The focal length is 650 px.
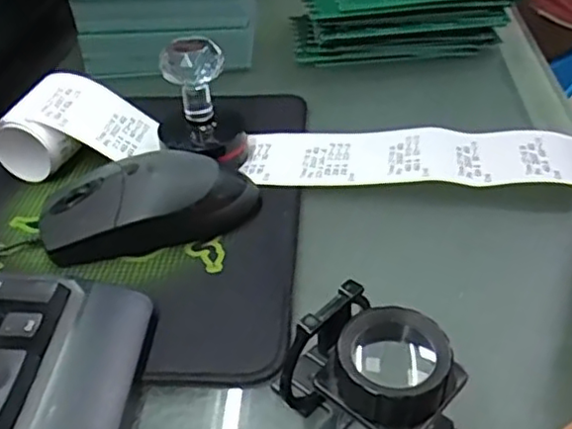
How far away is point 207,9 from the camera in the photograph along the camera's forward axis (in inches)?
18.52

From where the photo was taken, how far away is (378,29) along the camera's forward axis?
1.594ft

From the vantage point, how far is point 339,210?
358 mm

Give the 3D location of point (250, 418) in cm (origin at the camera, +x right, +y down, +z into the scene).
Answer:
(-1.4, 8.2, 25.9)

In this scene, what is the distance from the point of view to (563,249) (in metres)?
0.331

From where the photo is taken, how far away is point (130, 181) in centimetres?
33.0

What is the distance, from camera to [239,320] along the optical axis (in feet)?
0.965

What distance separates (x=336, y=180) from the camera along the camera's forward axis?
0.375m

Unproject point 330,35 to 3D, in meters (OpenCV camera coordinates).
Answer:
(0.034, -0.137, 0.492)

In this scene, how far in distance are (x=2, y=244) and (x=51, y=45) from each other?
0.641 feet

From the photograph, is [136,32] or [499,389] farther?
[136,32]

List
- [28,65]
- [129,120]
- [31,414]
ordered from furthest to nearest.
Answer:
[28,65], [129,120], [31,414]

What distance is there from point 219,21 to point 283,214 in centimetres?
19.2

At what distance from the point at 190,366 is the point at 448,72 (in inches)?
12.67

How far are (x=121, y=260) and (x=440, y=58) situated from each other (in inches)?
11.58

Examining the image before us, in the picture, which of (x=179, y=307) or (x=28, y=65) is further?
(x=28, y=65)

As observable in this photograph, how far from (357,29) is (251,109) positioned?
0.107 m

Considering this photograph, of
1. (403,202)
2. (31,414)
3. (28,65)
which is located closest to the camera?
(31,414)

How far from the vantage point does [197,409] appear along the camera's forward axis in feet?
0.865

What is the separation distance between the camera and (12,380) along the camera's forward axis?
24.1cm

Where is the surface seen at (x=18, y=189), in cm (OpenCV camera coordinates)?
(-16.1, -1.5, 39.2)

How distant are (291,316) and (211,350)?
0.039 meters
